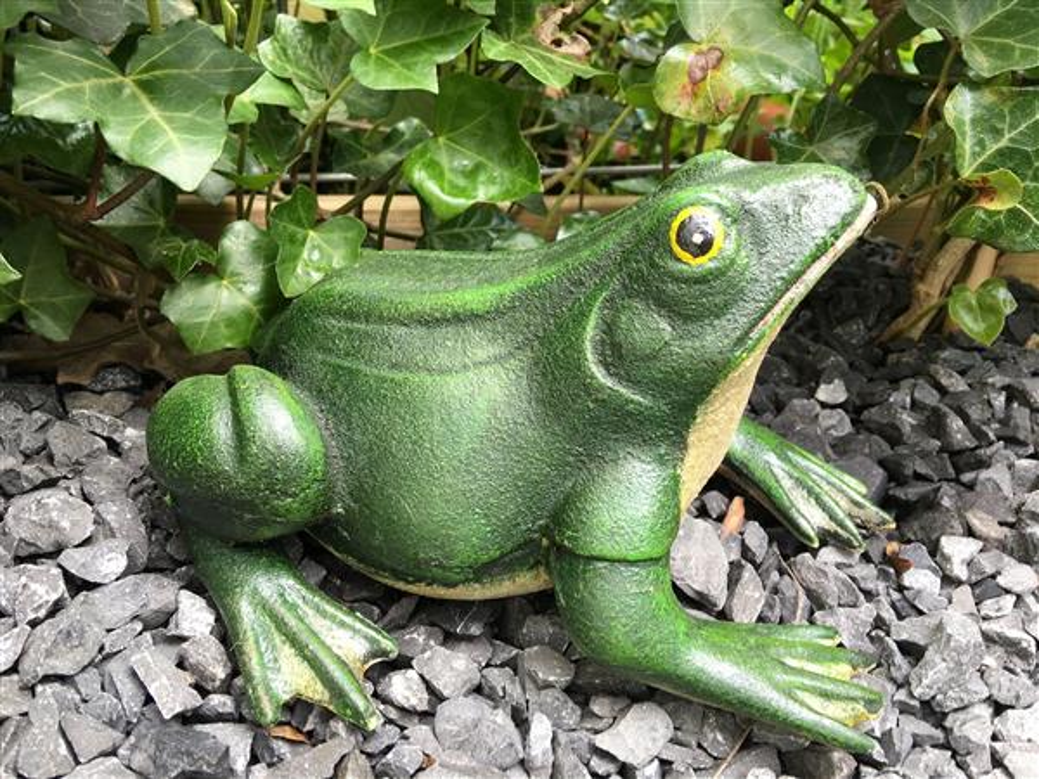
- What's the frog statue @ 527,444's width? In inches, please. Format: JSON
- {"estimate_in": 7.3}
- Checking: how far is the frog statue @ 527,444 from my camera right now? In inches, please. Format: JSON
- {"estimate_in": 28.4}
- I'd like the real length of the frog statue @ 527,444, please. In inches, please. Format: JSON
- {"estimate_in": 13.4}
